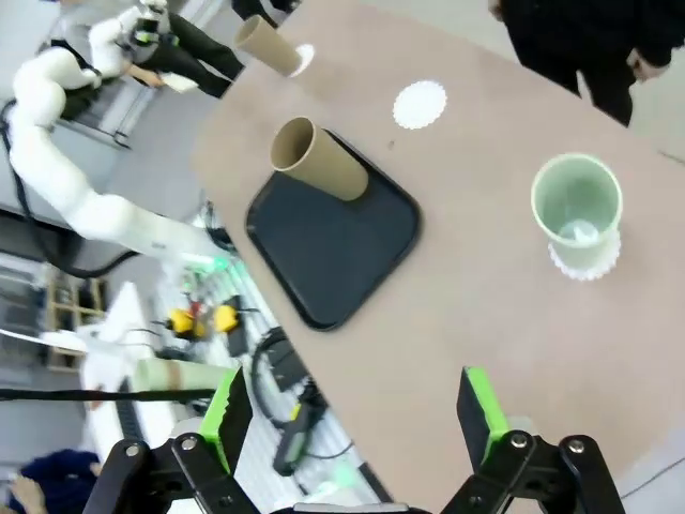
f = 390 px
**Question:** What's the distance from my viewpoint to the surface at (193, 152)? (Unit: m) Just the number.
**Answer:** 0.998

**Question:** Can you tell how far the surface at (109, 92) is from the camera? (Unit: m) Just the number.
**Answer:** 3.372

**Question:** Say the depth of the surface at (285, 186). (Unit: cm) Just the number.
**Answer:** 73.7

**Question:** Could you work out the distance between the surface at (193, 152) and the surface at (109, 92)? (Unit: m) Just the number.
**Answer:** 3.571

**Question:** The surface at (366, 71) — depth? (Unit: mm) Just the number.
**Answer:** 693

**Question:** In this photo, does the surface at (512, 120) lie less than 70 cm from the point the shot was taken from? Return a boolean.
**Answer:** True

